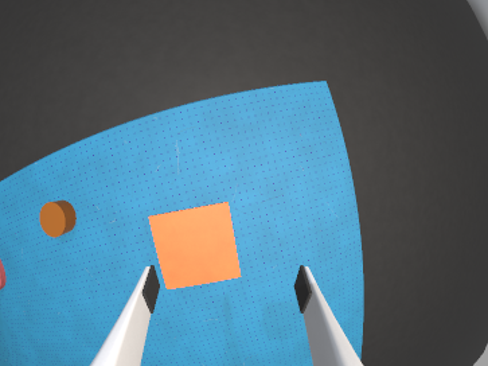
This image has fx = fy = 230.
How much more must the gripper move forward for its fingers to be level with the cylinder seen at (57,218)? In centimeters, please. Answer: about 13.3 cm
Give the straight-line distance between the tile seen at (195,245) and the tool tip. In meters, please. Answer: about 0.199 m
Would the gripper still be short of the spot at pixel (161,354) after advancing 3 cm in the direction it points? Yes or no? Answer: yes
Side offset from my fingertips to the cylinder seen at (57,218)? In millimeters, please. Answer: left: 235 mm
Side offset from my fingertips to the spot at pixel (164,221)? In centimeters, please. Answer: left: 8.3 cm
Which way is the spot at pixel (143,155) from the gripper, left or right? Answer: left
